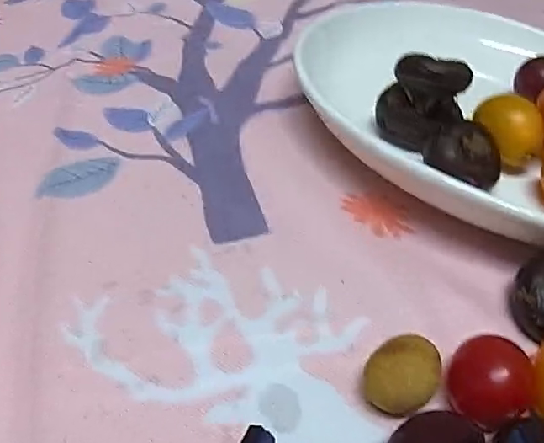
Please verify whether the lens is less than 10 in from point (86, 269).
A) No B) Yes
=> B
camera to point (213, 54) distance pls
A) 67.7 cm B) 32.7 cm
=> B
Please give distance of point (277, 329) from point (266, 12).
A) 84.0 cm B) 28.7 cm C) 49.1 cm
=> B
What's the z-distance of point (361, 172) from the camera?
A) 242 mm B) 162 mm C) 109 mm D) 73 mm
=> A
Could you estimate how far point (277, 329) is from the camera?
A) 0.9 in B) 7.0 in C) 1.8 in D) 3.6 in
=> B
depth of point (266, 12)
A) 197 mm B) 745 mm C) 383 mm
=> C
